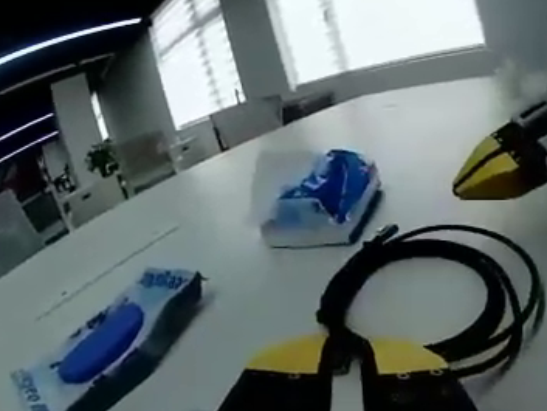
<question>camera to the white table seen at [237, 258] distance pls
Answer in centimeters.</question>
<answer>Seen from the camera, the white table seen at [237, 258] lies at a depth of 35.3 centimeters.</answer>
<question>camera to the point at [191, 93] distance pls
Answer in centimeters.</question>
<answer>Seen from the camera, the point at [191, 93] lies at a depth of 413.6 centimeters.</answer>
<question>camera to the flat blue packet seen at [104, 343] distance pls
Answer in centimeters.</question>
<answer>Seen from the camera, the flat blue packet seen at [104, 343] lies at a depth of 23.9 centimeters.</answer>
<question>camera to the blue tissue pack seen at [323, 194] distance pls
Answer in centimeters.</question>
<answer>Seen from the camera, the blue tissue pack seen at [323, 194] lies at a depth of 31.0 centimeters.</answer>
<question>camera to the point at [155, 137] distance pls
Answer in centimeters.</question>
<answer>Seen from the camera, the point at [155, 137] lies at a depth of 267.6 centimeters.</answer>
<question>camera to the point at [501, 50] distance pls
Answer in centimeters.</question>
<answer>Seen from the camera, the point at [501, 50] lies at a depth of 149.9 centimeters.</answer>
